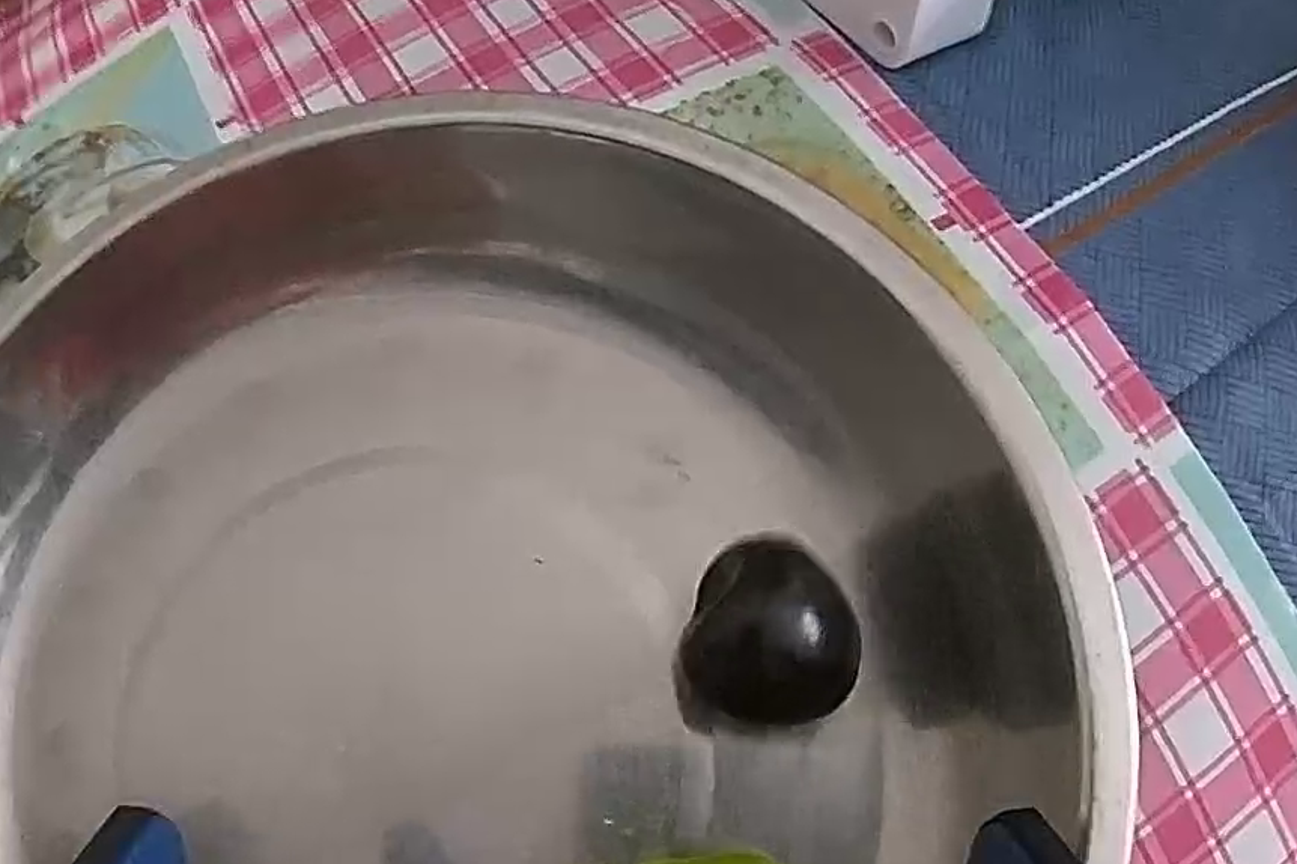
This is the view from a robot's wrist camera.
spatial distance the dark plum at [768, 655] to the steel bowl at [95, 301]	14.9 centimeters
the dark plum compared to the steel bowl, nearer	the dark plum
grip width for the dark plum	2.9 centimeters
